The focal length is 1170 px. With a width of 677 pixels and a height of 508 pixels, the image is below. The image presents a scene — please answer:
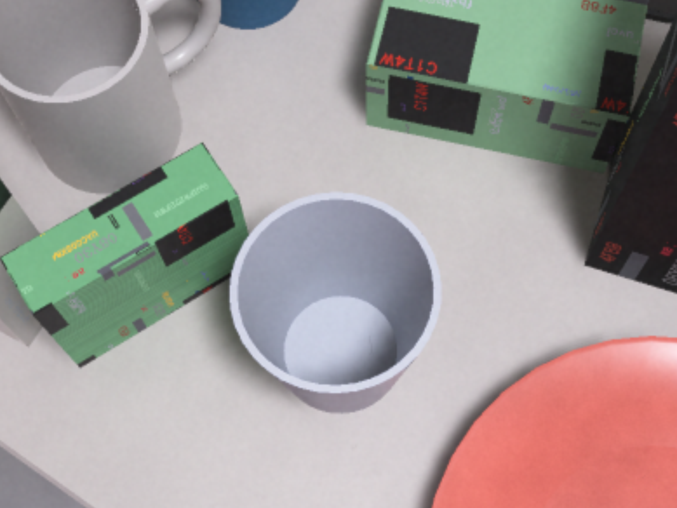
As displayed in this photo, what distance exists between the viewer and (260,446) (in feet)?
1.71

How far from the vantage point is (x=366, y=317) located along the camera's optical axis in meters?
0.54

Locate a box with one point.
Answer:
(507, 49)

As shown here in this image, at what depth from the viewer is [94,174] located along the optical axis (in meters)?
0.55

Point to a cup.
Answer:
(336, 298)

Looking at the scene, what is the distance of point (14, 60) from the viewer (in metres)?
0.53

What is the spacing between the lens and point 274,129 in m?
0.58

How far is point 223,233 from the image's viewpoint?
50.2 centimetres

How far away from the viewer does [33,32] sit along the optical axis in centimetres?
53.6

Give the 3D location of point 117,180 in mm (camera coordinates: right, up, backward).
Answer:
(-103, 35, -554)

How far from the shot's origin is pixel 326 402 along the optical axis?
47.9cm

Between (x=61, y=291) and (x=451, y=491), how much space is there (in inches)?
7.06

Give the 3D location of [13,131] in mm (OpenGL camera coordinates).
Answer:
(-158, 60, -579)
